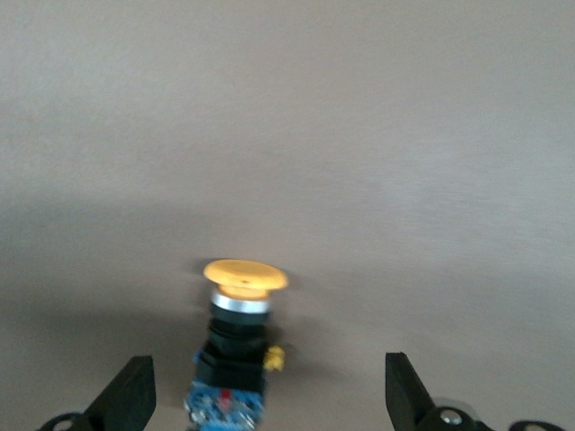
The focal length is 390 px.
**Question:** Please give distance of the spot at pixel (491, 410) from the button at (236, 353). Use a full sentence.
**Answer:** In the real scene, the spot at pixel (491, 410) and the button at (236, 353) are separated by 142 millimeters, point to point.

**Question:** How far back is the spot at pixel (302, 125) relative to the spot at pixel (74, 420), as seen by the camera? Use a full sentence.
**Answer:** The distance from the camera to the spot at pixel (302, 125) exceeds that to the spot at pixel (74, 420) by 99 millimeters.

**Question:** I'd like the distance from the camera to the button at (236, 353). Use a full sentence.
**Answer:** From the lens, the button at (236, 353) is about 193 millimeters away.

